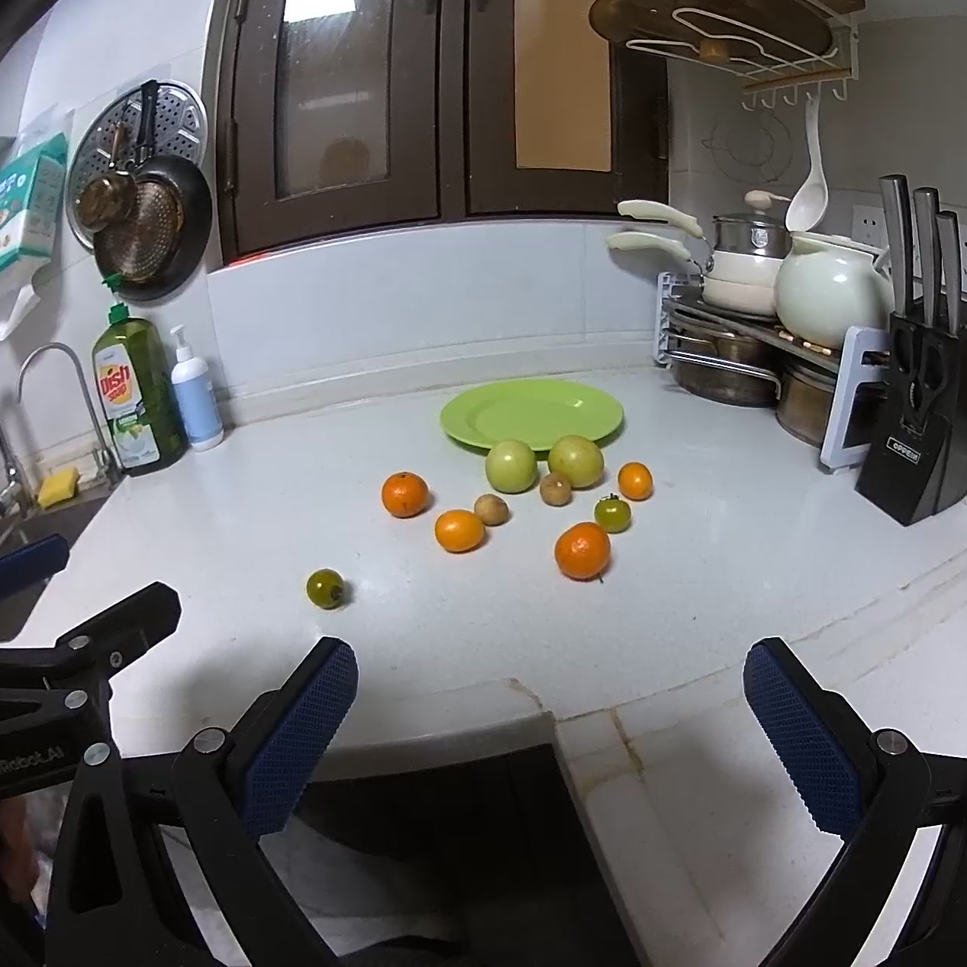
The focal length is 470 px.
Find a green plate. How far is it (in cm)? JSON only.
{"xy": [533, 410], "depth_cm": 59.8}
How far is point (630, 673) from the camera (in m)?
0.265
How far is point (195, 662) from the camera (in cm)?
25.2
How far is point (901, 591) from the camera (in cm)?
30.6
